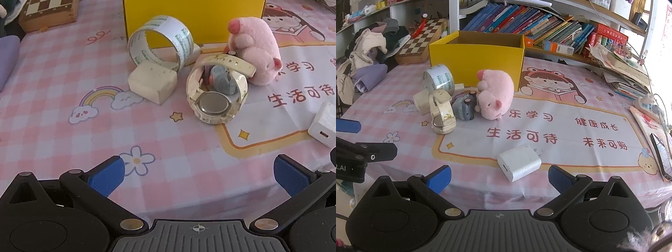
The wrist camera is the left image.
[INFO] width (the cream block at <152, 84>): 2.4 inches.
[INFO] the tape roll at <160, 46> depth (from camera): 15.0 inches.
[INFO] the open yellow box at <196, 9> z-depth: 13.6 inches.
